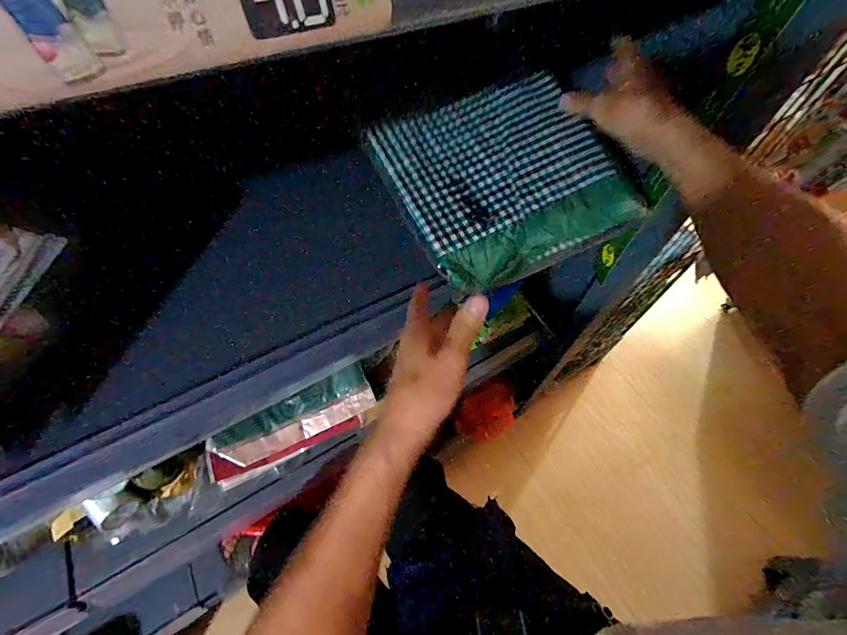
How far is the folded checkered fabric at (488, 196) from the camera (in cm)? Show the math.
Edge pixels: (404, 221), (595, 129)
Physical size ≈ 24.2 cm
Size in pixels = √((595 - 404)² + (221 - 129)²) = 212 px
Focal length ≈ 370 px
Distance from the camera = focal length × physical size / size in pixels = 370 × 24.2 / 212 = 42.2 cm
